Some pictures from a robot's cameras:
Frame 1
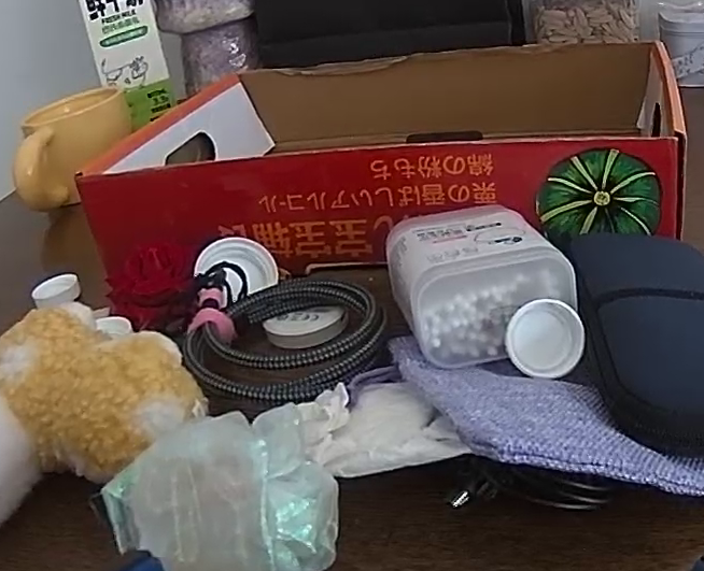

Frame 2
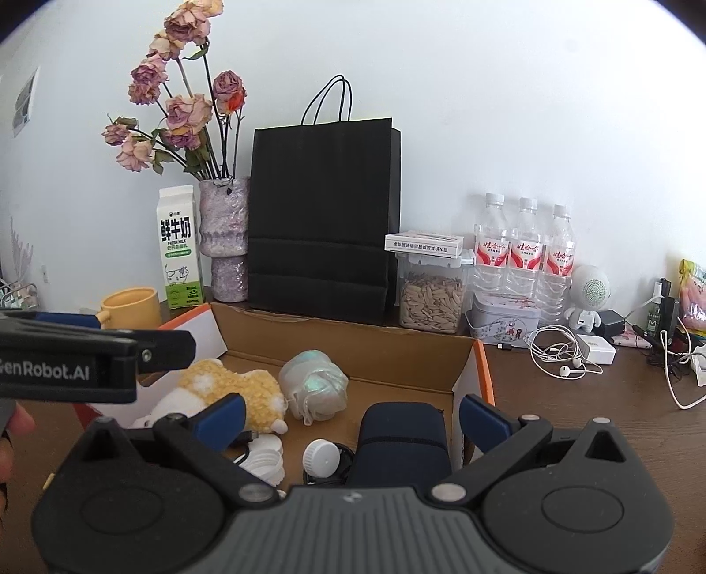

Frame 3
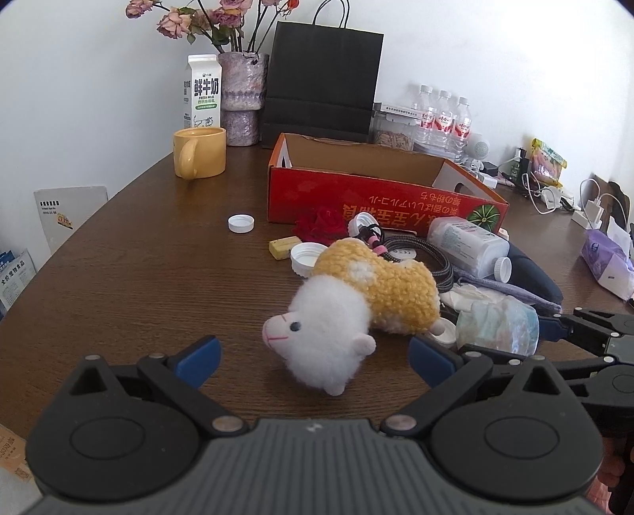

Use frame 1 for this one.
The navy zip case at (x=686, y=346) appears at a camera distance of twenty-six centimetres.
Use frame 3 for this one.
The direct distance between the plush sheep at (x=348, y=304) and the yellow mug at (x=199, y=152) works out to thirty-nine centimetres.
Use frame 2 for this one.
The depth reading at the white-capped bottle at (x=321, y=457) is twenty-two centimetres.
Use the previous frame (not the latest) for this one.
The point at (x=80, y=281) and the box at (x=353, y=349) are one hundred twenty-three centimetres apart.
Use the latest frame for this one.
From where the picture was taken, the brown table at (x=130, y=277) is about twenty-four centimetres away.
